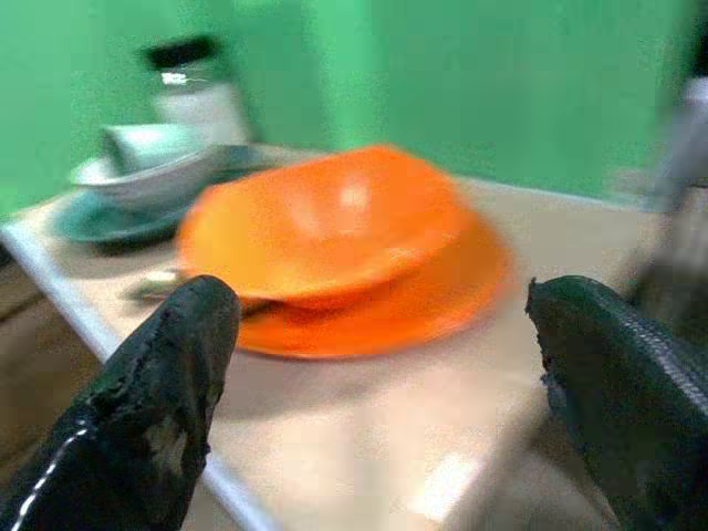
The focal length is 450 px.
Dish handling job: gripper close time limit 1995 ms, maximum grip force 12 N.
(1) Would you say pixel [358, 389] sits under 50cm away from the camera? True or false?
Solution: true
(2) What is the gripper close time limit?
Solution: The gripper close time limit is 1995 ms.
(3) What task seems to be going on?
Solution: Handling or stacking dishes
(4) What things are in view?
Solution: An orange bowl and plate, a stack of pale green and teal dishes, a container with a dark lid, a table and two dark gripper fingers are in view.
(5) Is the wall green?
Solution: Yes, the background wall is green.
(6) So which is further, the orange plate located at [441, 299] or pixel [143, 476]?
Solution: Looks like the orange plate located at [441, 299].
